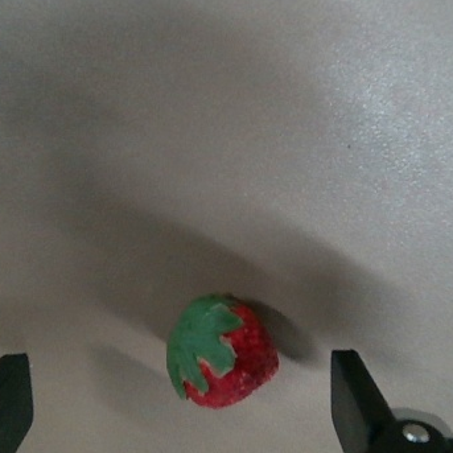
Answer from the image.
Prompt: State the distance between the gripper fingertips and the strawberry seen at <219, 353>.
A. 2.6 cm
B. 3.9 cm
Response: A

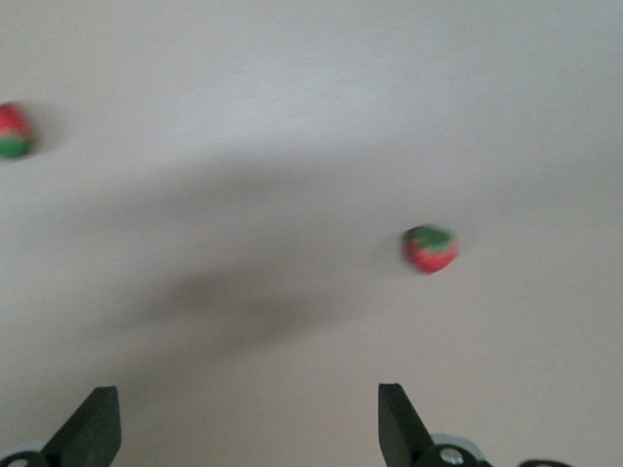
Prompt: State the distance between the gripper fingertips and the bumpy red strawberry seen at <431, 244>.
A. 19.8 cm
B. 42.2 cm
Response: A

